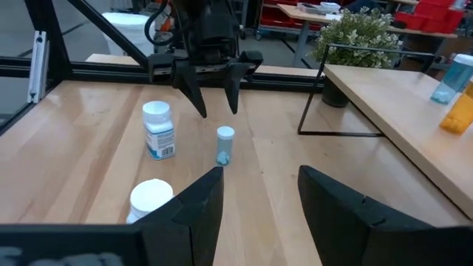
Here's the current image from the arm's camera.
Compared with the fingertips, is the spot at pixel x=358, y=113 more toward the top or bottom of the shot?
The spot at pixel x=358, y=113 is nearer the top of the shot than the fingertips.
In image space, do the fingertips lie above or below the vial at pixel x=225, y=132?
In the picture, the fingertips are below the vial at pixel x=225, y=132.
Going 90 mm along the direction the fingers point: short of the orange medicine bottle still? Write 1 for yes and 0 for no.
1
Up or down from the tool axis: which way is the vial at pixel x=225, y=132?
Move down.
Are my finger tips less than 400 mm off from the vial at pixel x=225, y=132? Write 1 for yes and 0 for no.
1
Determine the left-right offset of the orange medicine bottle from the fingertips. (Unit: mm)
That's 228 mm right.
